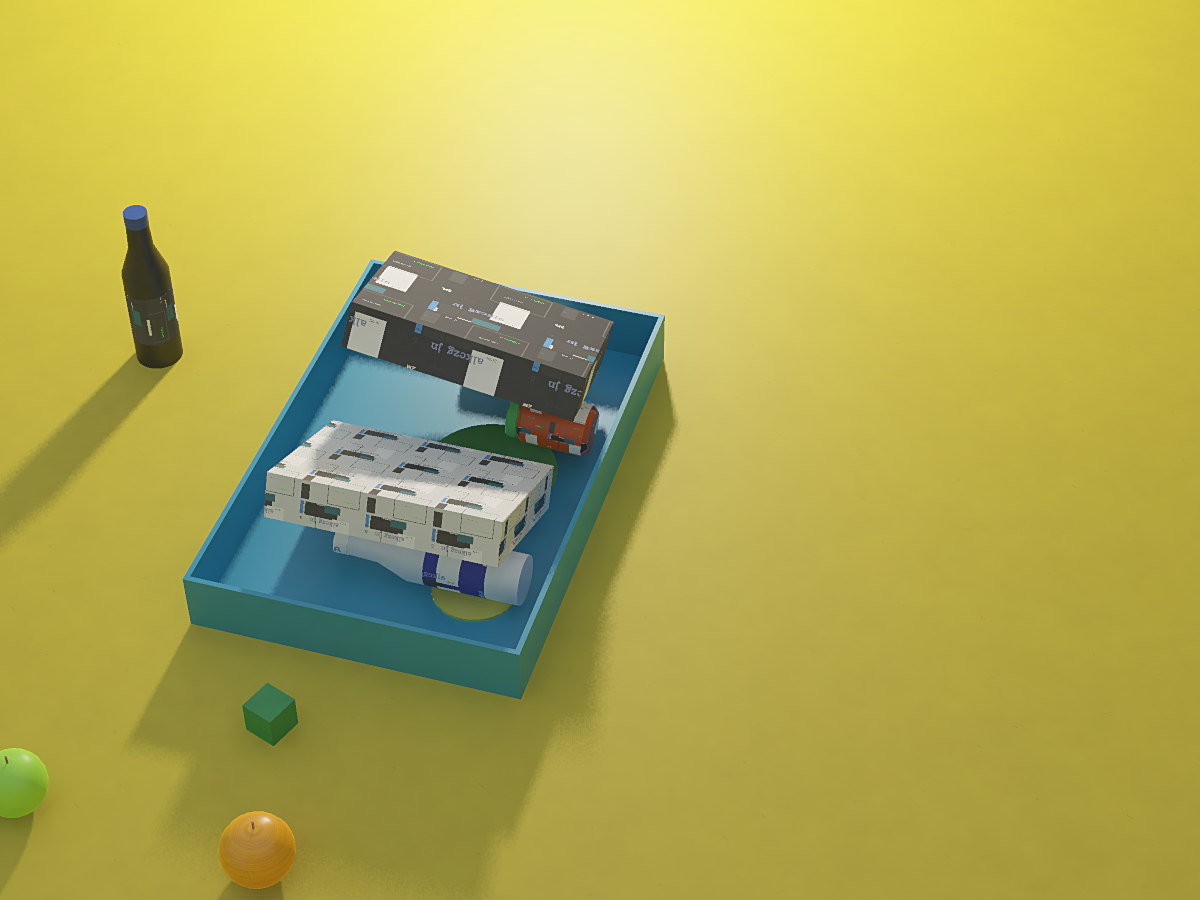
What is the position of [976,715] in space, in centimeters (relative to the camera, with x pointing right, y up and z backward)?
(41.7, -29.4, -252.7)

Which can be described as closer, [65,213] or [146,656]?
[146,656]

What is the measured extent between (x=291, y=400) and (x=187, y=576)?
30.9cm

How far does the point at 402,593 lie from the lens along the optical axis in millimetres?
2658

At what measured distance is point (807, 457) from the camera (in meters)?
2.83

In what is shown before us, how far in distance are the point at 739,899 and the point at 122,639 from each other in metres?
0.78

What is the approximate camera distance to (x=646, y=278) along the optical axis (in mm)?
3081

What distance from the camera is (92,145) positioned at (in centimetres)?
330.3

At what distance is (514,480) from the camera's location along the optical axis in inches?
104.51

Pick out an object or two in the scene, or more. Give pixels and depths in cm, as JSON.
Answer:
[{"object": "bottle", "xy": [149, 295], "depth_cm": 286.6}, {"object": "jar", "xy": [554, 428], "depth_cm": 276.3}]

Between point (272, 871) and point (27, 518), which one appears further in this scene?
point (27, 518)

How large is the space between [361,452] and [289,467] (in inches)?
4.16

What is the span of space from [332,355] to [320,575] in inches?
13.72

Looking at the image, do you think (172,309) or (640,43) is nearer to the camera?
(172,309)

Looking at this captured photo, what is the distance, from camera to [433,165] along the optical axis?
10.718ft

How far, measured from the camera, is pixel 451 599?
2.65 metres

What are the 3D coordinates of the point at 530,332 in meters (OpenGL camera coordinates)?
(-0.084, 0.142, -2.759)

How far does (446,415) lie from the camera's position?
287.9 cm
